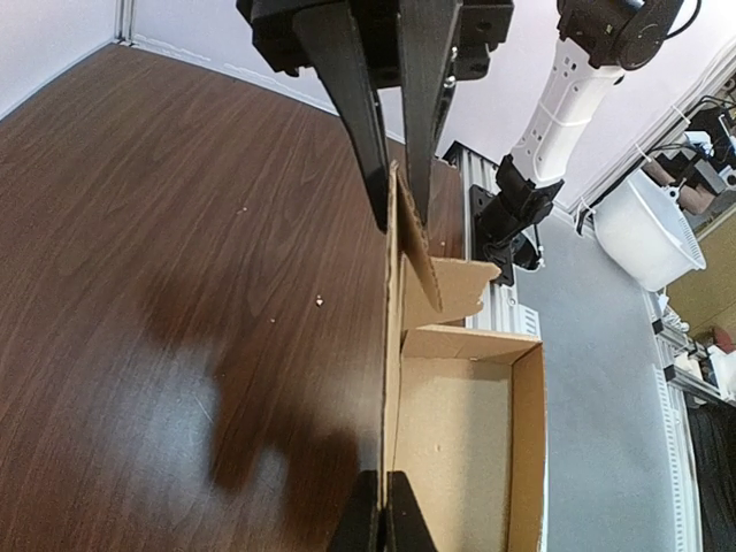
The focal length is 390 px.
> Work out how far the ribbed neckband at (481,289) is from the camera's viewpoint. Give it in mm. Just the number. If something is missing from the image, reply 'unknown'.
unknown
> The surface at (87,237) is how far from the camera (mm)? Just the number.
297
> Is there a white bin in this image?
Yes.
